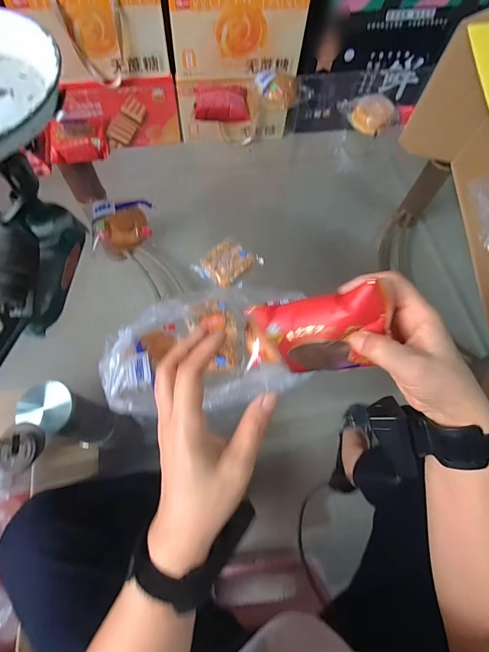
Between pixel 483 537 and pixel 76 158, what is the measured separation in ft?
2.669

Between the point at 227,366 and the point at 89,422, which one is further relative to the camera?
the point at 89,422

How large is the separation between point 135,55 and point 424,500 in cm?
134.7

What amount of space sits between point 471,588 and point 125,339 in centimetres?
42.4

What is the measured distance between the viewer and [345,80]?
1229mm

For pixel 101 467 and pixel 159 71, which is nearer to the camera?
pixel 101 467

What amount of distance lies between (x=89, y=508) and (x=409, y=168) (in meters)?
1.448

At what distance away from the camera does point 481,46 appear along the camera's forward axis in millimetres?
466

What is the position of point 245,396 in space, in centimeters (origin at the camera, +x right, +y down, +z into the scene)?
(0.2, 9.7, 46.6)

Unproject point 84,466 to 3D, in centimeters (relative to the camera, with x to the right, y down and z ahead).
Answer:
(-31.7, 27.8, 67.0)

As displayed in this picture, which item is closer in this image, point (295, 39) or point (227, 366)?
point (227, 366)

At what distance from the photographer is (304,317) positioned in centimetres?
29.2

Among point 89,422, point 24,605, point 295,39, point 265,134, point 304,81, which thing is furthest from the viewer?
point 265,134

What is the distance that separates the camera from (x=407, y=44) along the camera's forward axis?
44.89 inches

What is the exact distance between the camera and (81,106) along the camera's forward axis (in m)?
1.141

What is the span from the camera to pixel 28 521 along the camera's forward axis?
1.481 ft

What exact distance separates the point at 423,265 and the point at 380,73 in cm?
70.9

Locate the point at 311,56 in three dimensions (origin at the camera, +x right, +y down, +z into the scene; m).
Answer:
(0.227, -0.909, 1.141)

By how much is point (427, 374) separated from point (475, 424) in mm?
61

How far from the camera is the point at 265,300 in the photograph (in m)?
0.502

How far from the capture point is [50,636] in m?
0.413

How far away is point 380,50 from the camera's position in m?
1.147

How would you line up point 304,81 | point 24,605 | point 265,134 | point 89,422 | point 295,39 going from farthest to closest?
point 265,134
point 304,81
point 295,39
point 89,422
point 24,605
